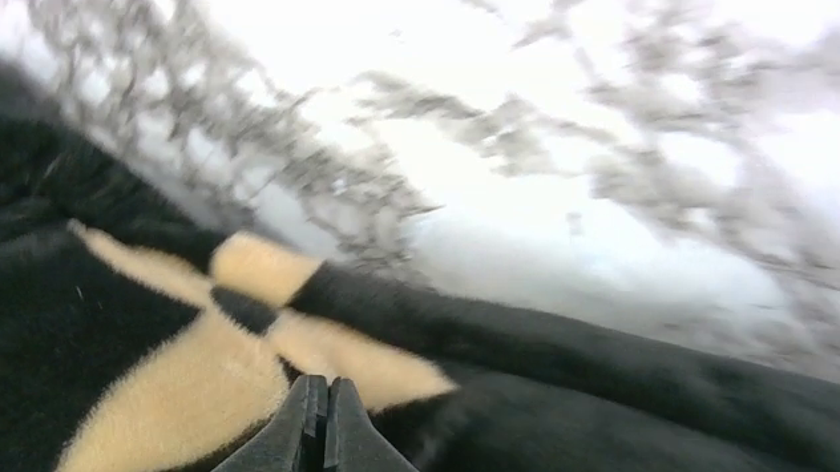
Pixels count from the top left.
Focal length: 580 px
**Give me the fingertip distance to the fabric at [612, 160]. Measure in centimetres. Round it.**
22 centimeters.

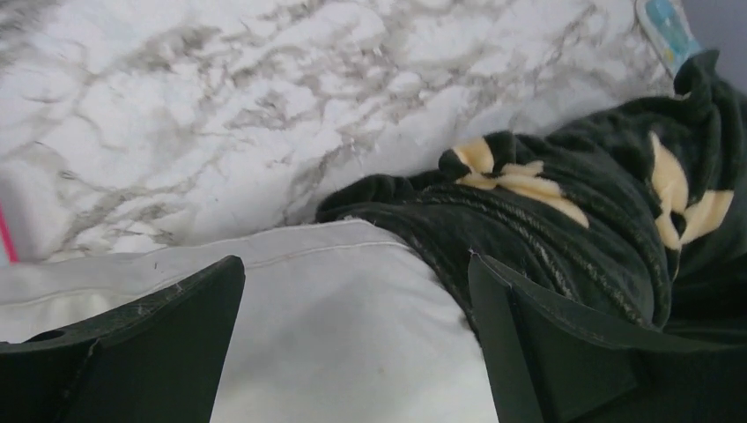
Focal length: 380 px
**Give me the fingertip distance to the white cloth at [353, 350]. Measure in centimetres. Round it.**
6 centimeters.

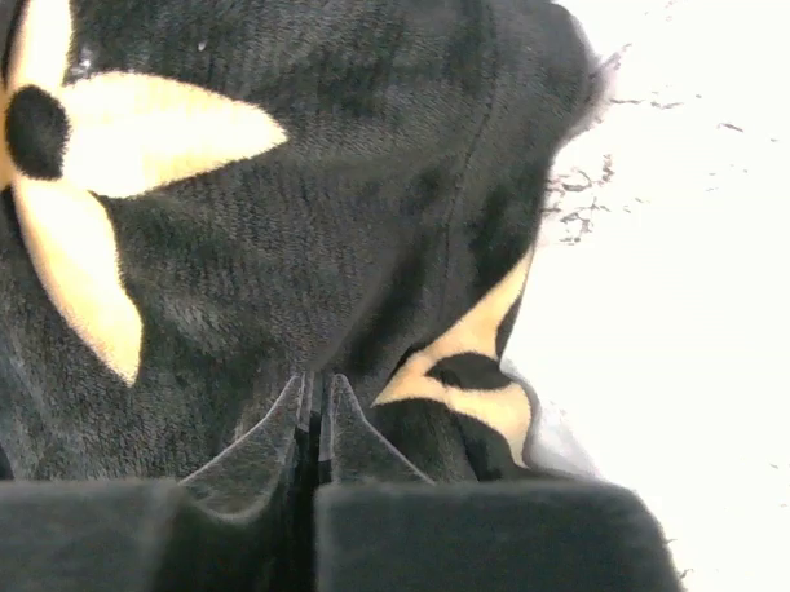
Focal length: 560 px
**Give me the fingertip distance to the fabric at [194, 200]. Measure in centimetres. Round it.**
8 centimeters.

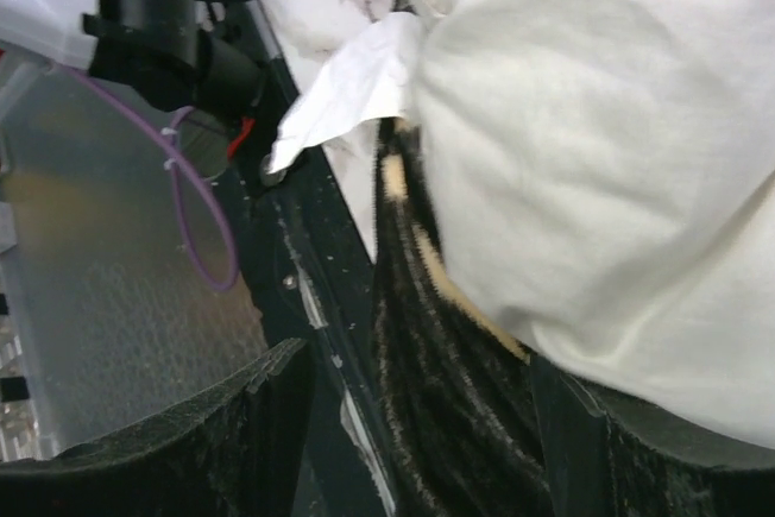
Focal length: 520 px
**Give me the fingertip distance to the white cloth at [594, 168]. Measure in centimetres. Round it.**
7 centimeters.

